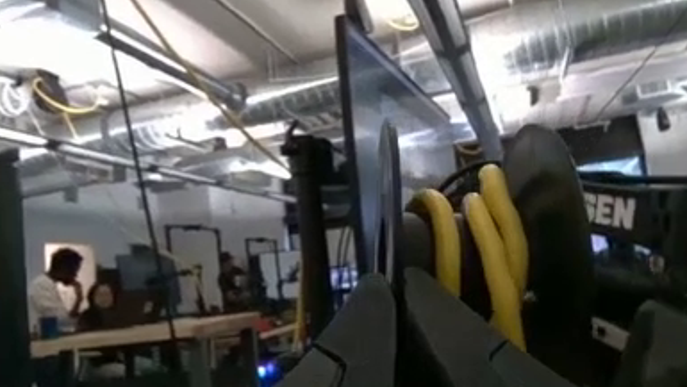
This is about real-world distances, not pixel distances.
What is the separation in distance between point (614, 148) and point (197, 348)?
4396mm

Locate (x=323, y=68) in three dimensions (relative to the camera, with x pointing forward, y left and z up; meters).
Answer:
(4.588, 0.154, 0.989)

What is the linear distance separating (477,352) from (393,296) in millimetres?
21

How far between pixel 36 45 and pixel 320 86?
6.454ft

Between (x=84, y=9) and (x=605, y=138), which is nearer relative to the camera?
(x=84, y=9)

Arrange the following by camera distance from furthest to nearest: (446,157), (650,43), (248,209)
(248,209)
(650,43)
(446,157)

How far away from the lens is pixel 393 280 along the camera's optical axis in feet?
0.317

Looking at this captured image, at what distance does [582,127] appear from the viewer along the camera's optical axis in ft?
18.011

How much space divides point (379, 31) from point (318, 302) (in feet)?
11.206

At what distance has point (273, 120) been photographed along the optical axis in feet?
16.095

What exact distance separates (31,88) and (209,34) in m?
1.299

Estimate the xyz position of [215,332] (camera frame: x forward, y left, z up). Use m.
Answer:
(2.677, 0.594, -0.645)

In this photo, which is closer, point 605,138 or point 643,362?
point 643,362

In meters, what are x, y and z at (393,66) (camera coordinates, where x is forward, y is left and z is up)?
(1.090, -0.094, 0.239)

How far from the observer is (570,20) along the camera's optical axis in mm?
3949

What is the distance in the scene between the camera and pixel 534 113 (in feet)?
17.171

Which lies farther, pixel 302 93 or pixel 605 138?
pixel 605 138

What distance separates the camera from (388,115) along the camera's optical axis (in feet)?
3.379

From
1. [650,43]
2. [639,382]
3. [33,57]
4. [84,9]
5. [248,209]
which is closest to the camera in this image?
[639,382]

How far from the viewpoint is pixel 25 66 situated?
150.71 inches

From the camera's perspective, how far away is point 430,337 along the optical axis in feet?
0.249

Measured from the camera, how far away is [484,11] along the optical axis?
13.576 feet
